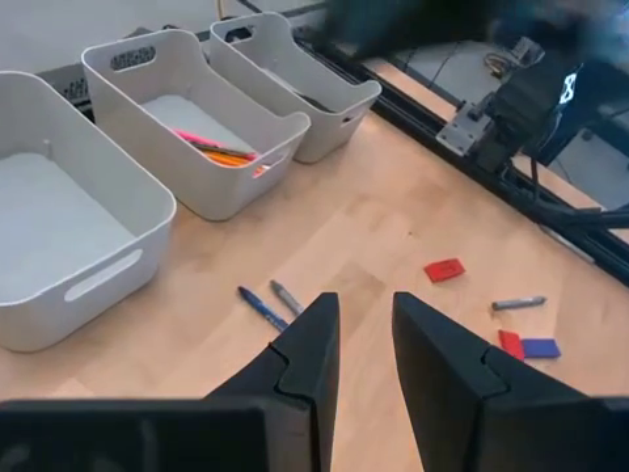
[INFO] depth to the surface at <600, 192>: 91.9cm
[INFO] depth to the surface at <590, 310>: 52.4cm
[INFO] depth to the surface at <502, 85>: 55.6cm
